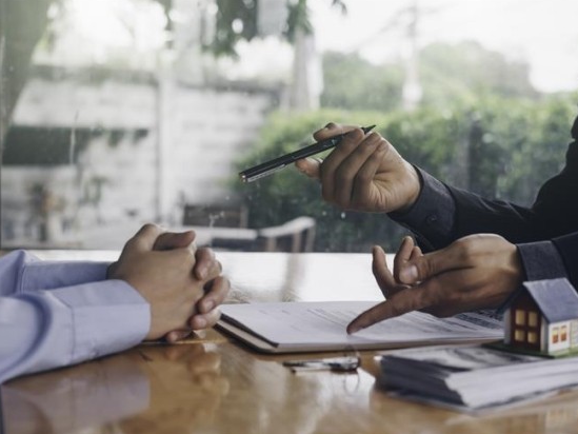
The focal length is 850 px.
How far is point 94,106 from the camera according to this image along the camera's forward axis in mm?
3756

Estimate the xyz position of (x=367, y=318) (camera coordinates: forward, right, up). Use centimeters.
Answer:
(104, 10, -12)

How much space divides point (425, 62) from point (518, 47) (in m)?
0.51

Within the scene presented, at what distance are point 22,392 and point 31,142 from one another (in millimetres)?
2971

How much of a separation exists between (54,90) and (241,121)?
88cm

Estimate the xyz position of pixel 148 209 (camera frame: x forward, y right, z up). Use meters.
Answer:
(3.96, -0.65, 0.04)

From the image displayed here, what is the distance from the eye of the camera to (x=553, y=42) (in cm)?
444

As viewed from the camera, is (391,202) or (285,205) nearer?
(391,202)

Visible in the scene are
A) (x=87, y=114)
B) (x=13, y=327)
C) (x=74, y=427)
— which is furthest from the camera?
(x=87, y=114)

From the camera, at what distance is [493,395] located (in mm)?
772

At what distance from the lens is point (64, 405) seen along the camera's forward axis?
76 cm

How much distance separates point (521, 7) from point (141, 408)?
405 cm

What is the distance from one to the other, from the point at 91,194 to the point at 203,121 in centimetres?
62

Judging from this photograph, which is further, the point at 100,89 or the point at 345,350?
the point at 100,89

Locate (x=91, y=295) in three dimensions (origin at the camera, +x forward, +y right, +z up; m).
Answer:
(0.98, -0.23, -0.09)

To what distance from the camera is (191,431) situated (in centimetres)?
69

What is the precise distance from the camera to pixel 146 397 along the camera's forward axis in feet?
2.60

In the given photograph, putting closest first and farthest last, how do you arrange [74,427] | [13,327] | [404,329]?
[74,427], [13,327], [404,329]

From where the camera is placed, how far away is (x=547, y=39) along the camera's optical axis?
4.42 m

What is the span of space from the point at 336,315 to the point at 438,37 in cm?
335

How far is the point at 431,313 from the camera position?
3.54 feet

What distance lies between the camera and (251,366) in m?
0.93

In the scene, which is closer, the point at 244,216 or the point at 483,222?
the point at 483,222
